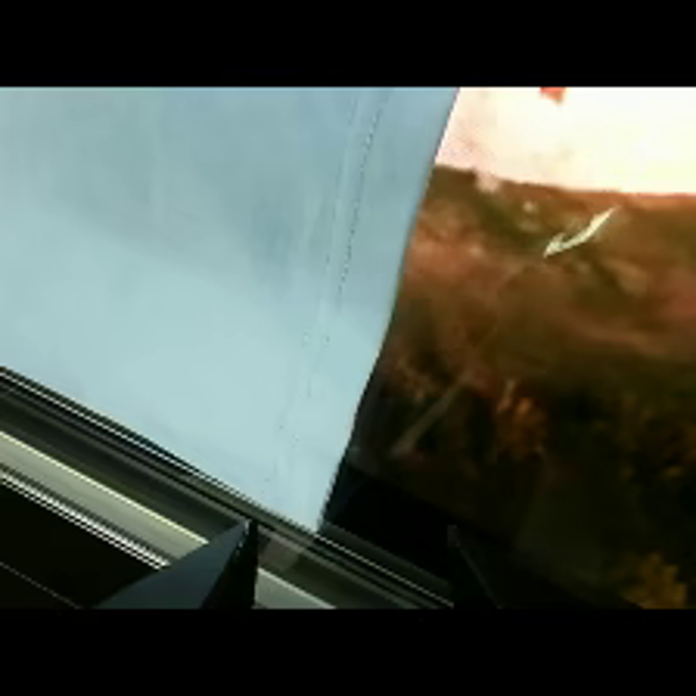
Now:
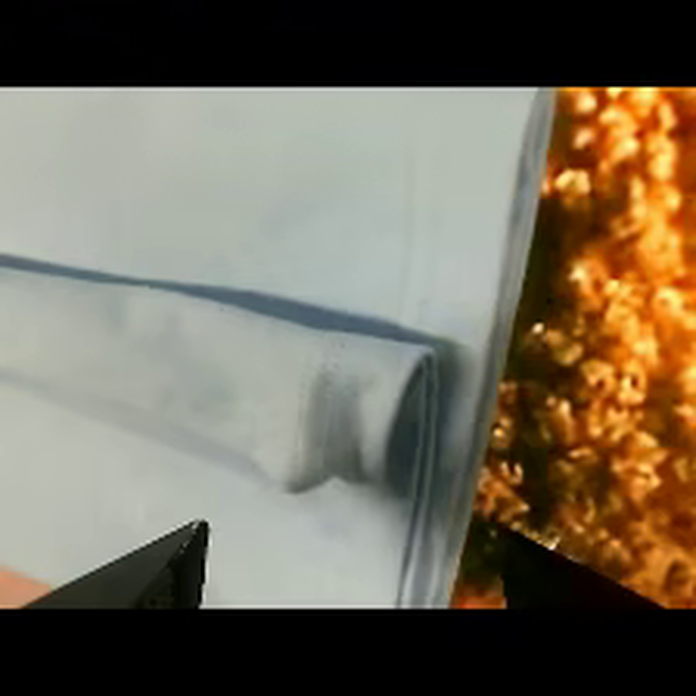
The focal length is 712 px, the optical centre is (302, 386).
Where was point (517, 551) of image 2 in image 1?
on the gripper
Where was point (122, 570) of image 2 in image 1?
on the gripper
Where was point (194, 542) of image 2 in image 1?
on the gripper
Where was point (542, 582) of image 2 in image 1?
on the gripper
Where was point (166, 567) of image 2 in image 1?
on the gripper
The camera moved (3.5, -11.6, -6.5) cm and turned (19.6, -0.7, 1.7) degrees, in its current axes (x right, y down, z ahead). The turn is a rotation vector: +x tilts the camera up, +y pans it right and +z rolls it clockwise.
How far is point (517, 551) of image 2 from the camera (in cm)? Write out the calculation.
Same point in image 1: it moves with the camera, so can't triangulate
Depth by eye: about 14.8 cm
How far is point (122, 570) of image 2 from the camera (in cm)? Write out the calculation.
Same point in image 1: it moves with the camera, so can't triangulate
Depth by eye: about 13.1 cm
